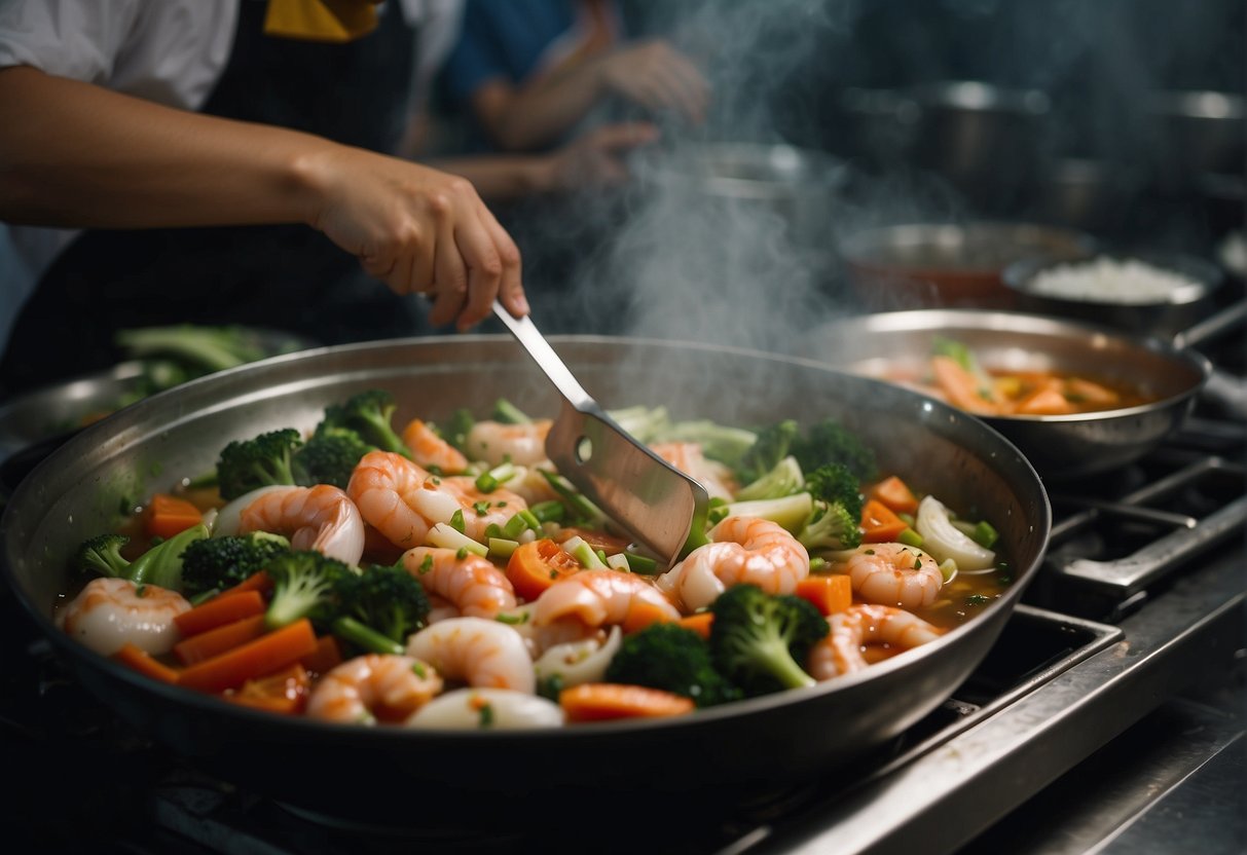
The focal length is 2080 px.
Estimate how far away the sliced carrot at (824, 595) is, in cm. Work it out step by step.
Endpoints: (795, 593), (852, 593)
Real span ≈ 2.4 cm
Apparent span = 852 - 795 = 57 px
Distance = focal length · real span / apparent span = 2080 · 2.4 / 57 = 87.6 cm
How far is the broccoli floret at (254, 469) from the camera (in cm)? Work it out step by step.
Endpoints: (216, 468), (303, 445)
Real span ≈ 4.3 cm
Apparent span = √((303 - 216)² + (468 - 445)²) = 90 px
Distance = focal length · real span / apparent span = 2080 · 4.3 / 90 = 99.4 cm
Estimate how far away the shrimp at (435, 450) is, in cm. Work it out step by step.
Endpoints: (406, 425), (461, 474)
Real span ≈ 3.7 cm
Apparent span = √((461 - 406)² + (474 - 425)²) = 74 px
Distance = focal length · real span / apparent span = 2080 · 3.7 / 74 = 104.0 cm
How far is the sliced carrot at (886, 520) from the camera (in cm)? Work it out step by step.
Endpoints: (860, 525), (908, 525)
Real span ≈ 2.3 cm
Apparent span = 908 - 860 = 48 px
Distance = focal length · real span / apparent span = 2080 · 2.3 / 48 = 99.7 cm
